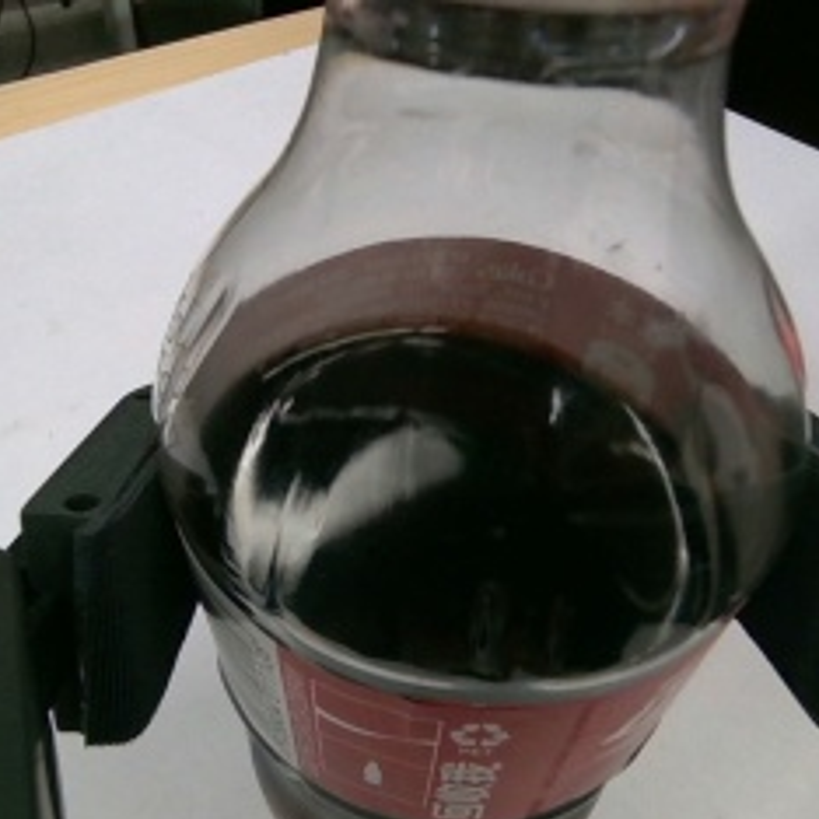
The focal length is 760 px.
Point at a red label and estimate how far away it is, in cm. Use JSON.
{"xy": [453, 764], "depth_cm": 7.6}
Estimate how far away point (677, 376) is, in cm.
6.8
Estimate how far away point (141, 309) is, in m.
0.30
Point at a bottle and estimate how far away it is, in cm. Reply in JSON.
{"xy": [481, 407], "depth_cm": 6.7}
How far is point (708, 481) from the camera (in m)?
0.07
